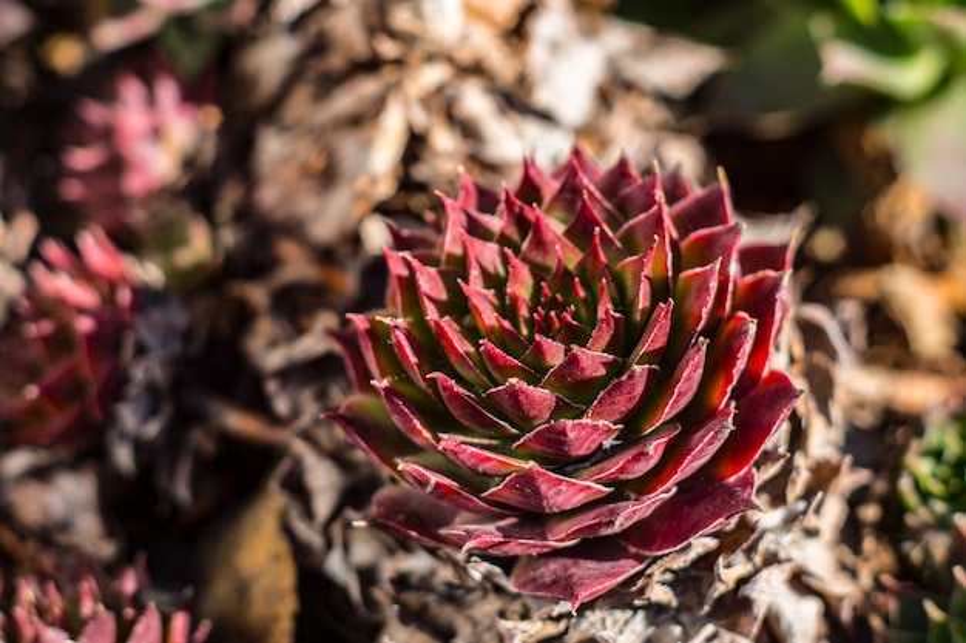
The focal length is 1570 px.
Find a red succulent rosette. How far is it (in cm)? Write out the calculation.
Position in the image: (573, 373)
Endpoints: (374, 503), (786, 244)
Apparent size = √((786 - 374)² + (503 - 244)²) = 487 px
Physical size ≈ 7.5 cm
Depth = focal length × physical size / apparent size = 1570 × 7.5 / 487 = 24.2 cm
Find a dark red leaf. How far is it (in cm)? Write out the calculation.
Position in the image: (577, 571)
Endpoints: (511, 583), (648, 558)
Apparent size = √((648 - 511)² + (583 - 558)²) = 139 px
Physical size ≈ 2.1 cm
Depth = focal length × physical size / apparent size = 1570 × 2.1 / 139 = 23.7 cm
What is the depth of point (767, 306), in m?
0.24
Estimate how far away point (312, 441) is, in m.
0.29
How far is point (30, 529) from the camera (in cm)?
31.8
